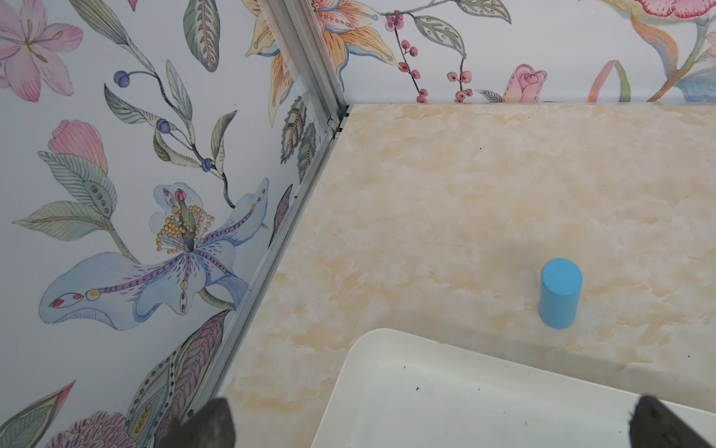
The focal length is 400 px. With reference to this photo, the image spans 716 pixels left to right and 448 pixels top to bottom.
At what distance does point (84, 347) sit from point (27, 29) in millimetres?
210

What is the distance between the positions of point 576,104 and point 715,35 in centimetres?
15.8

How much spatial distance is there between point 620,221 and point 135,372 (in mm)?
449

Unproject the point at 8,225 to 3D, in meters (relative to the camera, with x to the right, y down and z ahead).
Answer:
(-0.213, -0.001, 0.302)

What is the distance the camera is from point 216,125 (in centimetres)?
44.2

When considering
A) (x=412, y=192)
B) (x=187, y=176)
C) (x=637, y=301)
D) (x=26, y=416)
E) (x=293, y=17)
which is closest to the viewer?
(x=637, y=301)

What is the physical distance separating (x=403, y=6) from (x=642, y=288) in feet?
1.258

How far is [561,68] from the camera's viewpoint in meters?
0.447

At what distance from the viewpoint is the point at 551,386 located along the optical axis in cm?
27.7

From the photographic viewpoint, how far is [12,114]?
11.62 inches

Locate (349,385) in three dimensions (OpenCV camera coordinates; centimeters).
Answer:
(-0.3, 11.8, 33.3)

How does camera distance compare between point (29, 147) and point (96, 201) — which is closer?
point (29, 147)

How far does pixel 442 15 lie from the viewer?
1.490 ft

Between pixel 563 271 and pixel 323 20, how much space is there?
0.418 metres

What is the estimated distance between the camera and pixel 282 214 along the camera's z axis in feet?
1.827

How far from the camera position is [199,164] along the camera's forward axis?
0.428 m

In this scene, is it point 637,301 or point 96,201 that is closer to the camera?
point 637,301

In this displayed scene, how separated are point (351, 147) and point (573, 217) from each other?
281 mm

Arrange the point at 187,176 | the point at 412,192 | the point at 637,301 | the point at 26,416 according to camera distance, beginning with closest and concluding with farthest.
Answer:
1. the point at 637,301
2. the point at 26,416
3. the point at 187,176
4. the point at 412,192

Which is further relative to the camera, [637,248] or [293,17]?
[293,17]

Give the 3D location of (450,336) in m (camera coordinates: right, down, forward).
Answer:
(0.082, 0.090, 0.343)

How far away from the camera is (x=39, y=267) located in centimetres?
32.0

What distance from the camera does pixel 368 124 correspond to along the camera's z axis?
1.767ft
